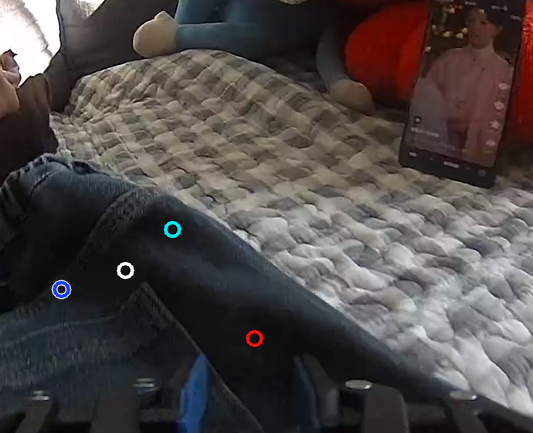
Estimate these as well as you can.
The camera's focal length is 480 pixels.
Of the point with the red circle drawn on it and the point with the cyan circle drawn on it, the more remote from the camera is the point with the cyan circle drawn on it.
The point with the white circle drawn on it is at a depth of 184 mm.
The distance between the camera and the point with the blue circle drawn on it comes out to 188 mm.
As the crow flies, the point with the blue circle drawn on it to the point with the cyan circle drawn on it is 54 mm.
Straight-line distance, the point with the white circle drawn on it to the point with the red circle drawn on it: 67 mm.
